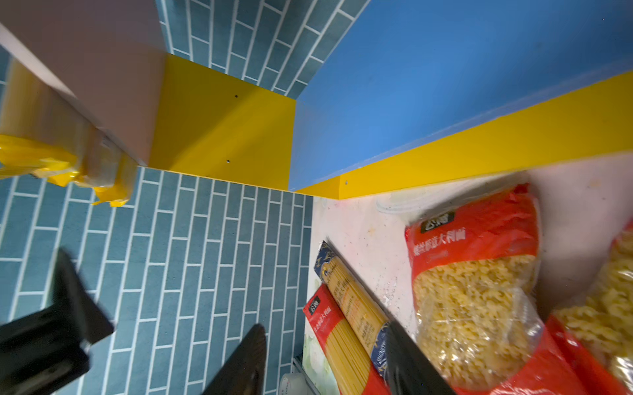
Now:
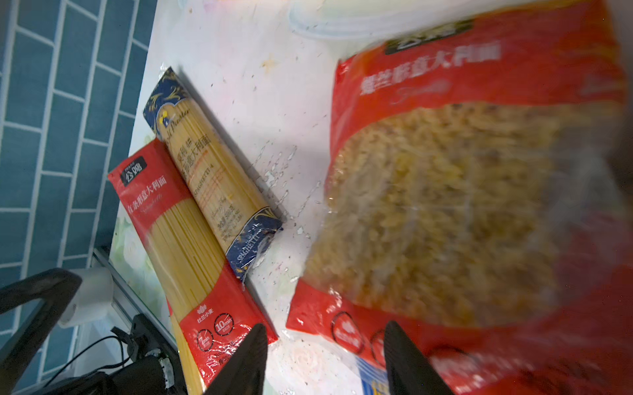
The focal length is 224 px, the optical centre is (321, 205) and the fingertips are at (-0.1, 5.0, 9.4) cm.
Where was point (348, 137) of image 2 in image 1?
[415, 278]
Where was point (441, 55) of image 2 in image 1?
[442, 236]
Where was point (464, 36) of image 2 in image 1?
[450, 224]
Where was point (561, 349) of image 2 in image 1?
out of view
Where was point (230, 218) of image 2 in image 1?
[367, 331]
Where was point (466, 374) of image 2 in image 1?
out of view
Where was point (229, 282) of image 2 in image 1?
[376, 379]
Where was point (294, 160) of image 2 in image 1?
[398, 286]
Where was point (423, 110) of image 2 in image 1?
[440, 266]
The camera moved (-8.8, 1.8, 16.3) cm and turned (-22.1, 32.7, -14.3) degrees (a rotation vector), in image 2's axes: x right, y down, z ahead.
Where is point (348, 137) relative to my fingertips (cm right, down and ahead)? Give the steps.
Same point in image 1: (415, 278)
Lens distortion: small
With the camera's turn undone = (415, 278) rotated by (22.1, -32.7, 14.3) degrees = (272, 190)
Shift in x = 272 − 348 = -76 px
Pixels from centre = 272 − 321 = -49 px
Depth = (focal length × move right − pixels from centre × move ahead) / shift = (224 × (-8.8) − (-49) × 16.3) / (-76) = (-1971.2 − (-798.7)) / (-76) = -1172.5 / (-76) = 15.4 cm
Right of the camera ≈ 1.9 cm
Down from the camera ≈ -4.4 cm
Offset = (right, down, depth) − fingertips = (1.9, -4.4, 15.4) − (-0.1, 5.0, 9.4) = (2.0, -9.4, 6.0) cm
Between the fingers? no
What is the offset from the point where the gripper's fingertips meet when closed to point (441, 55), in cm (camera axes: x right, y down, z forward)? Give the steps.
Same point in image 1: (442, 236)
Lens distortion: small
With the camera's turn undone = (442, 236) rotated by (22.1, -32.7, 14.3) degrees = (305, 159)
Shift in x = 305 − 441 = -136 px
Pixels from centre = 305 − 321 = -16 px
Depth = (focal length × move right − pixels from centre × move ahead) / shift = (224 × (-8.8) − (-16) × 16.3) / (-136) = (-1971.2 − (-260.8)) / (-136) = -1710.4 / (-136) = 12.6 cm
Right of the camera ≈ 6.8 cm
Down from the camera ≈ -7.9 cm
Offset = (right, down, depth) − fingertips = (6.8, -7.9, 12.6) − (-0.1, 5.0, 9.4) = (6.9, -12.9, 3.2) cm
Between the fingers? no
